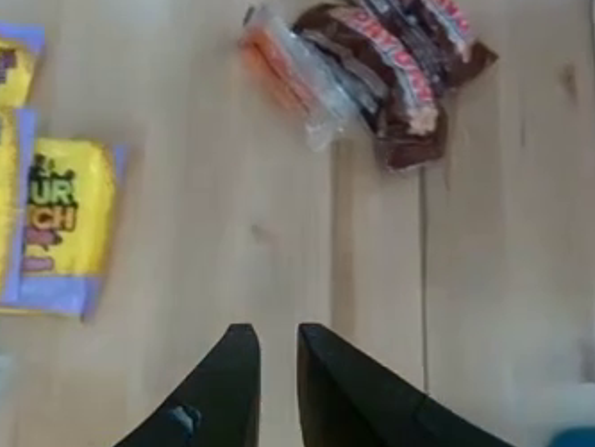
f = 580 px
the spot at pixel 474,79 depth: 31 cm
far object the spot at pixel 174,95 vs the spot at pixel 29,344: the spot at pixel 174,95
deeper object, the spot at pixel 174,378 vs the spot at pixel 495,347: the spot at pixel 495,347
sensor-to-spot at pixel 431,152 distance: 28 cm
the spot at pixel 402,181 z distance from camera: 29 cm
